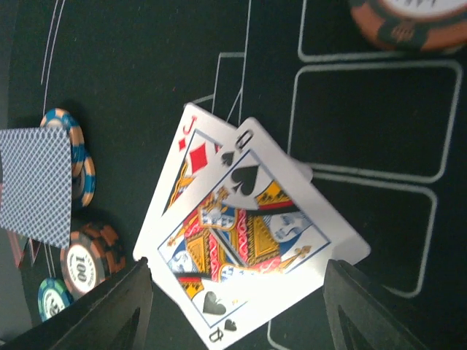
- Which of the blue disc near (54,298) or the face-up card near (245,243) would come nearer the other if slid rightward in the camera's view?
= the blue disc
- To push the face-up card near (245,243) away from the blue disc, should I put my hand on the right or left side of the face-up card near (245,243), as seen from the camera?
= left
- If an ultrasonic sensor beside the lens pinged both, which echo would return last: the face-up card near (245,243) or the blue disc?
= the blue disc
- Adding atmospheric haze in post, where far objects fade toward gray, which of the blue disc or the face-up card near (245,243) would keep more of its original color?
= the face-up card
